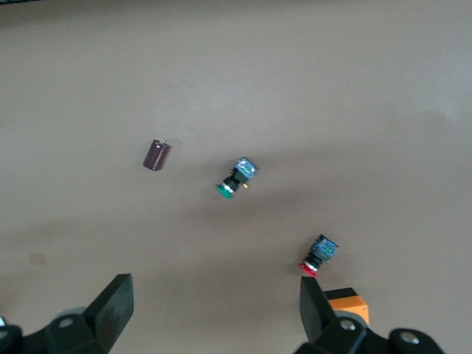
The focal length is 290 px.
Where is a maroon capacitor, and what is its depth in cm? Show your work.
Location: (159, 149)
Edge pixels: (150, 169), (163, 141)
Size in pixels = √((163 − 150)² + (169 − 141)²) = 31 px
True size ≈ 5.6 cm
Distance = focal length × true size ÷ size in pixels = 290 × 5.6 ÷ 31 = 52.4 cm
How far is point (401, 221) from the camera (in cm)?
56.8
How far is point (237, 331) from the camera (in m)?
0.596
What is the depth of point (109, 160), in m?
0.529
